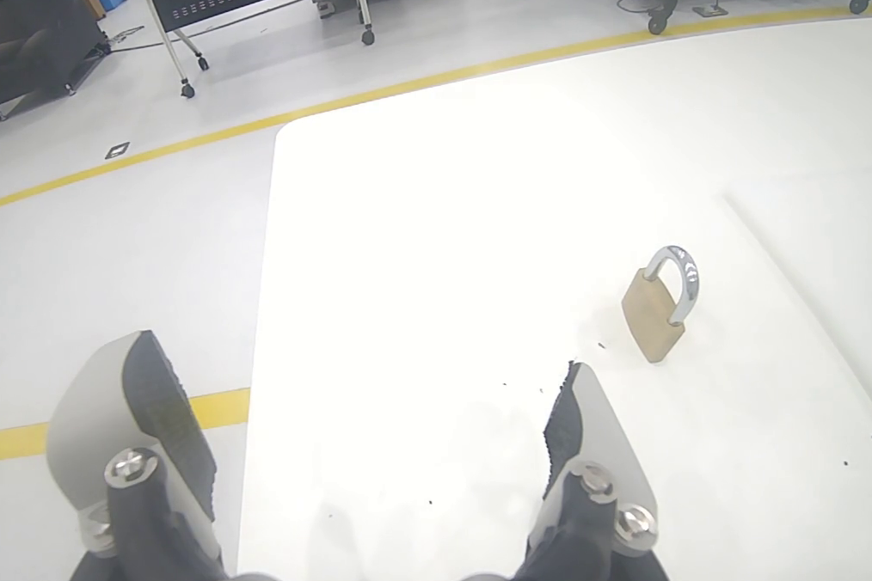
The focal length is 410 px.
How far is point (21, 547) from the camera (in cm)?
94.1
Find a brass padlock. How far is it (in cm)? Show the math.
Location: (654, 316)
Endpoints: (638, 344), (686, 252)
Apparent size = √((686 - 638)² + (344 - 252)²) = 104 px
True size ≈ 5.6 cm
Distance from the camera = focal length · true size / apparent size = 410 · 5.6 / 104 = 22.1 cm
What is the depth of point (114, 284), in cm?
144.2
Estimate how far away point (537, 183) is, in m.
0.32
